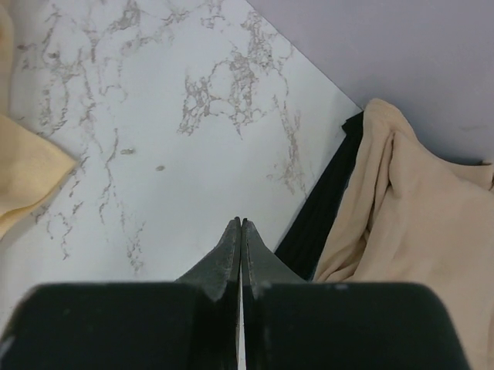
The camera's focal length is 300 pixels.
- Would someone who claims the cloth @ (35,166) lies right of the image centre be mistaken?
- yes
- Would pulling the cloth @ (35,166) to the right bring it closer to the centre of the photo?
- yes
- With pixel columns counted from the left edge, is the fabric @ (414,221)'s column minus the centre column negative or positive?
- positive
